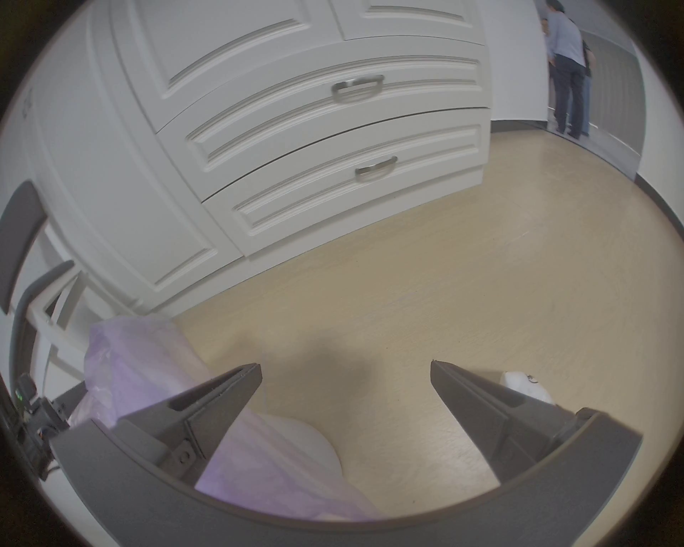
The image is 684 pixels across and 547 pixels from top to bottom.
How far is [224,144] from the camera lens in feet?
0.906

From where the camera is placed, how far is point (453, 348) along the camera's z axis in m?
0.265

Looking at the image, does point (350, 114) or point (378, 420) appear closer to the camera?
point (378, 420)

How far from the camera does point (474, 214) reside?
0.438 meters

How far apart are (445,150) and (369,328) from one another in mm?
489

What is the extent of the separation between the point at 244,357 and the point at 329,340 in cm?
21.1

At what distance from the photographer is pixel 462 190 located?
1.695ft

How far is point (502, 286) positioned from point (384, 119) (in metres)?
0.423

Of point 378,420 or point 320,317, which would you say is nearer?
point 378,420

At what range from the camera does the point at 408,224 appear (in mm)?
485

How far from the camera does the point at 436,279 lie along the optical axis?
0.356 metres

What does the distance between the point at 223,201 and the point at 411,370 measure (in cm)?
50.0

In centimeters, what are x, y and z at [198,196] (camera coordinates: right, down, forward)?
(-31.5, -17.2, 32.5)

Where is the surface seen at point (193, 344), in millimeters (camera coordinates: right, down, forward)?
(-441, 210, 437)

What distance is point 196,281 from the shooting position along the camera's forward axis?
47.3cm

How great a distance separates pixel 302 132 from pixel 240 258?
1.178ft

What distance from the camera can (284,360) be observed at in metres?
0.340

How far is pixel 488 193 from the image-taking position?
477mm

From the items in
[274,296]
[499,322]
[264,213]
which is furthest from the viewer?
[274,296]

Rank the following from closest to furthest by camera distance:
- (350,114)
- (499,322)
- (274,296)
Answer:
(499,322)
(350,114)
(274,296)

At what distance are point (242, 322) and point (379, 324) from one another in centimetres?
34.7

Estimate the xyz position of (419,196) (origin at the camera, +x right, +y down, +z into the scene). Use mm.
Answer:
(227, -228, 495)
